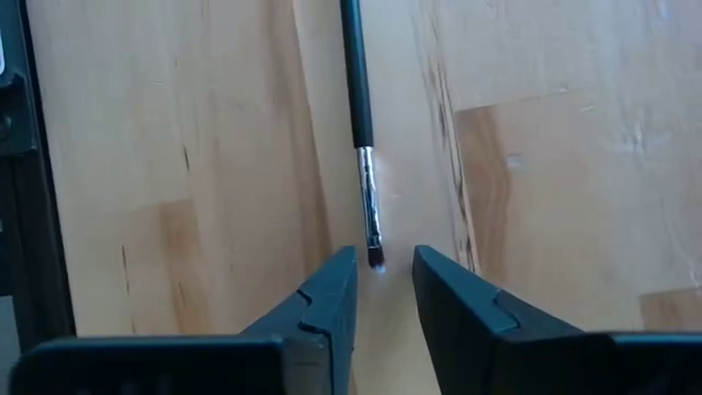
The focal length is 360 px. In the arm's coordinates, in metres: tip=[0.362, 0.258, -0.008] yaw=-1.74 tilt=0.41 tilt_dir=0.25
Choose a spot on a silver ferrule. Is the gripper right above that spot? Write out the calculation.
Silver ferrule: at (369, 193)
Where the gripper would land: (390, 259)
Error right in the picture ≈ -0.005 m
Error up in the picture ≈ 0.019 m
Picture right, in the arm's axes = (cos(yaw), sin(yaw)) = (cos(-1.74), sin(-1.74)) = (-0.168, -0.986)
Picture up, in the arm's axes = (-sin(yaw), cos(yaw)) = (0.986, -0.168)
Move = error right × picture right + error up × picture up = -0.005 × (-0.168, -0.986) + 0.019 × (0.986, -0.168) = (0.020, 0.002) m
Target = tip + move = (0.362, 0.258) + (0.020, 0.002) = (0.382, 0.260) m
Length of the move = √(0.020² + 0.002²) = 0.02010 m
Lined up (within 0.02 m)? 0.02010 ≥ 0.02, so no
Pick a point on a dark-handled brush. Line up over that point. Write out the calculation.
Dark-handled brush: at (357, 71)
Where the gripper would land: (390, 259)
Error right in the picture ≈ -0.008 m
Error up in the picture ≈ 0.053 m
Picture right, in the arm's axes = (cos(yaw), sin(yaw)) = (cos(-1.74), sin(-1.74)) = (-0.168, -0.986)
Picture up, in the arm's axes = (-sin(yaw), cos(yaw)) = (0.986, -0.168)
Move = error right × picture right + error up × picture up = -0.008 × (-0.168, -0.986) + 0.053 × (0.986, -0.168) = (0.054, -0.001) m
Target = tip + move = (0.362, 0.258) + (0.054, -0.001) = (0.416, 0.257) m
Length of the move = √(0.054² + (-0.001)²) = 0.054 m
Lined up before the move (within 0.02 m)? 0.054 ≥ 0.02, so no
